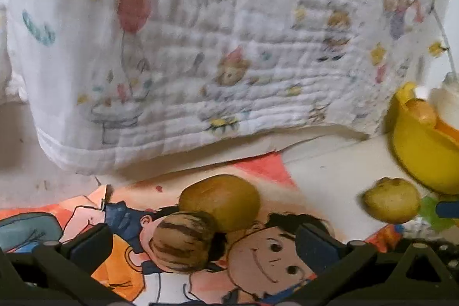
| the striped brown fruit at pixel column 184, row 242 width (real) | 4.8 cm. |
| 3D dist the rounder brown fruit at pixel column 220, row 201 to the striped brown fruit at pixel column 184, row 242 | 5.3 cm. |
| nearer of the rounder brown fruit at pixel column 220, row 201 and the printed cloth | The printed cloth. |
